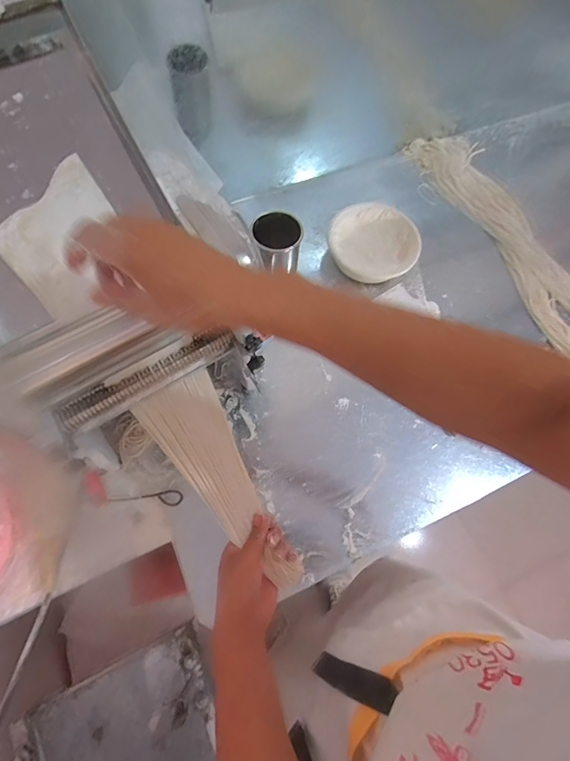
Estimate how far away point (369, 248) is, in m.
0.825
